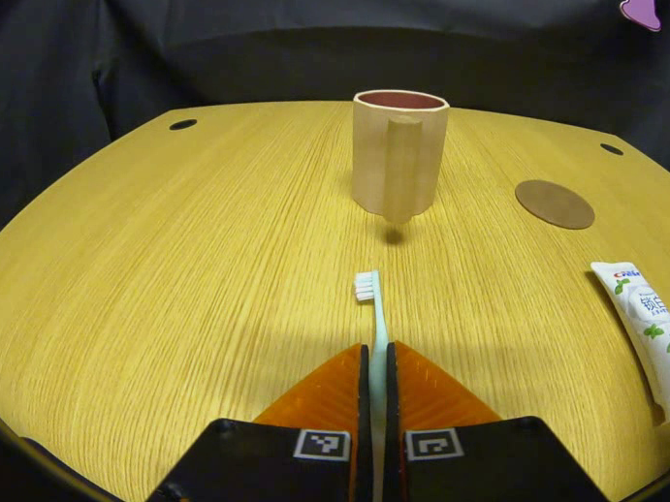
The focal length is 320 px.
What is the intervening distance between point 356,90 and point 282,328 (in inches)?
20.73

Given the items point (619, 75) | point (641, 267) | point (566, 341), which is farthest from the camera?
point (619, 75)

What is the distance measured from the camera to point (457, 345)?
15.2 centimetres

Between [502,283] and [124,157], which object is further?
[124,157]

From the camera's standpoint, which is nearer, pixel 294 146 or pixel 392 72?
pixel 294 146

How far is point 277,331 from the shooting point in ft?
0.546

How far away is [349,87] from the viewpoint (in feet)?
1.675

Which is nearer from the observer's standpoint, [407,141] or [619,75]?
[407,141]

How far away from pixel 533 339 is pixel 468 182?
19.4 cm

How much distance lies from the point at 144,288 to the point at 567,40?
2.510 feet

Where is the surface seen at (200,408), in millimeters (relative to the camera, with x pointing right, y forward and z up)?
(-72, 129, -92)

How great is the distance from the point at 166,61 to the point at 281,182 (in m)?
0.543

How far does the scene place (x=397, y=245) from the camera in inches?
8.52

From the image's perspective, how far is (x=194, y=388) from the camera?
138 mm

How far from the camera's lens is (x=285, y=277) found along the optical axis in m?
0.197

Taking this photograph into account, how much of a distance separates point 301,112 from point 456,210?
1.149 ft

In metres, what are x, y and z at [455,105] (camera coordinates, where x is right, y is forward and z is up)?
(0.227, 0.506, 0.321)

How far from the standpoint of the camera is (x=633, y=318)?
122 millimetres

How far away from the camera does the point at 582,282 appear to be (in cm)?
17.3

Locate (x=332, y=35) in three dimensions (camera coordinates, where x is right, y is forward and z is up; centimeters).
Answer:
(-2.2, 43.2, 43.7)

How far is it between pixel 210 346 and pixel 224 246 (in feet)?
0.295

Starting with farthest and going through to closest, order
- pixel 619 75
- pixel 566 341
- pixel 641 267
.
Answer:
1. pixel 619 75
2. pixel 641 267
3. pixel 566 341

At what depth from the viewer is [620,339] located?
13.1 cm
